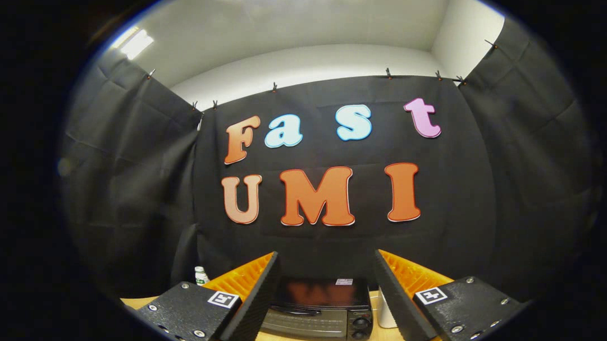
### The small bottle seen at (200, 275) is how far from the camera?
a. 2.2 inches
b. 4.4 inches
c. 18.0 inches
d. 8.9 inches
c

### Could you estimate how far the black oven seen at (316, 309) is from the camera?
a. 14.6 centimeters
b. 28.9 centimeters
b

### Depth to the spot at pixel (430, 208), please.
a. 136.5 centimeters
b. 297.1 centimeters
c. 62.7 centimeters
c

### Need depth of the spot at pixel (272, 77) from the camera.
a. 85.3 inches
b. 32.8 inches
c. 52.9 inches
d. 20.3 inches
c

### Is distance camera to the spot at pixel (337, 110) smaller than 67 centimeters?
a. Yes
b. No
b

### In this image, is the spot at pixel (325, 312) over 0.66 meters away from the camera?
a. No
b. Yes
a

